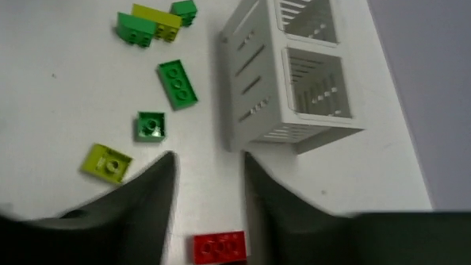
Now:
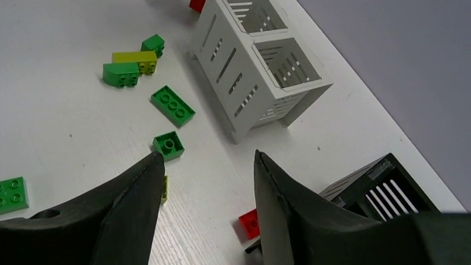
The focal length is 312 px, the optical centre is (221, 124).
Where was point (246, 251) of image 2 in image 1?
out of view
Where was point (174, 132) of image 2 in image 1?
[162, 114]
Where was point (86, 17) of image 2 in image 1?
out of view
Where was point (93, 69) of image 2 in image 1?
[109, 14]
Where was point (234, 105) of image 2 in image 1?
[242, 108]
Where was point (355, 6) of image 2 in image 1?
[437, 47]
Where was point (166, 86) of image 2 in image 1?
[178, 61]
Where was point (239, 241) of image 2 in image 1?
[184, 260]
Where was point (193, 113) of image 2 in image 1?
[195, 100]
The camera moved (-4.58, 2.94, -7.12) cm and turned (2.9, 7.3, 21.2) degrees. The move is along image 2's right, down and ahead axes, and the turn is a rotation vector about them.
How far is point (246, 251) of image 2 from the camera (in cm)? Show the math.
In image 1: out of view, so can't triangulate
Estimated depth ≈ 40.2 cm
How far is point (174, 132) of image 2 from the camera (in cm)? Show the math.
In image 1: (162, 114)
Lens distortion: small
Corrected for the turn = (162, 114) rotated by (-2.9, -7.3, -21.2) degrees = (124, 160)
Disparity in x = 124 - 174 = -50 px
Pixels from centre = 124 - 221 = -97 px
Depth = (focal length * move right - pixels from centre * move ahead) / disparity = (312 * (-4.58) - (-97) * (-7.12)) / (-50) = (-1428.96 - 690.64) / (-50) = -2119.6 / (-50) = 42.4 cm
